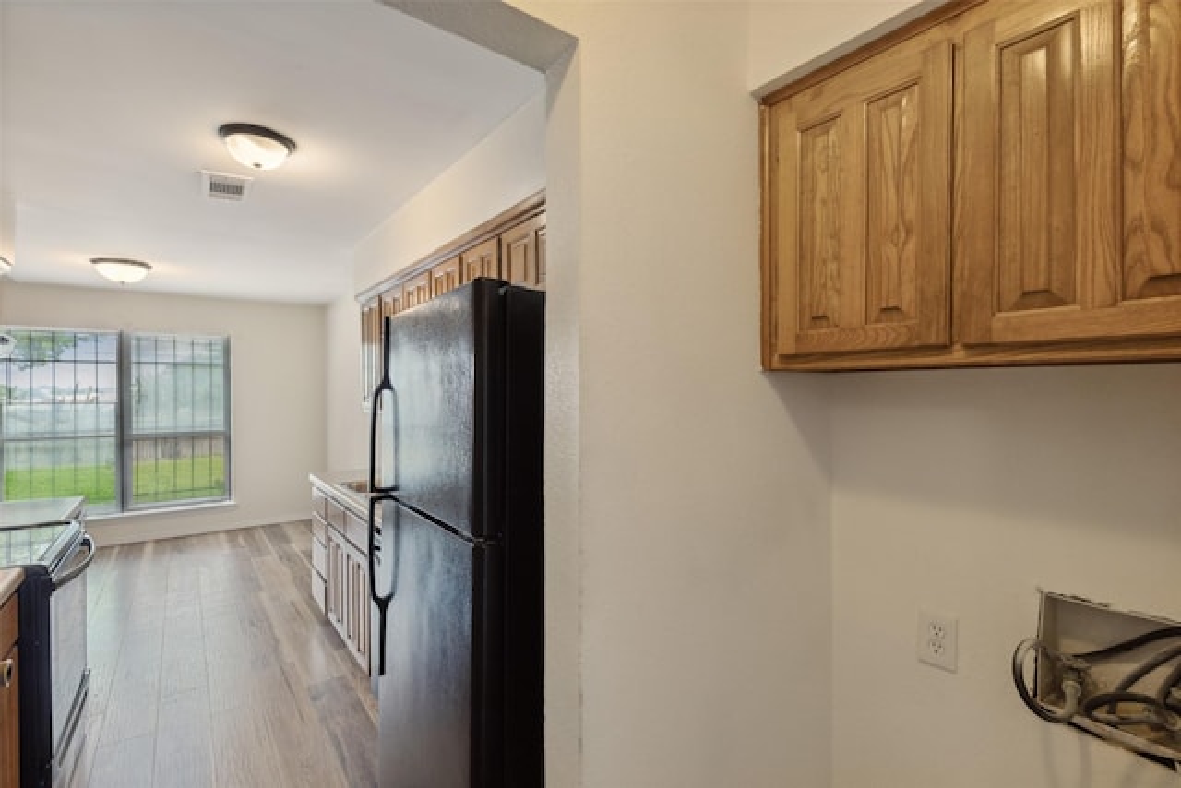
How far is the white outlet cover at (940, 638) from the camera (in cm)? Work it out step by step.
Endpoints: (938, 613), (938, 668)
Physical size: about 11.7 cm
Size in pixels = 668 - 613 = 55 px
Focal length: about 570 px
Depth = focal length * physical size / size in pixels = 570 * 11.7 / 55 = 121.3 cm
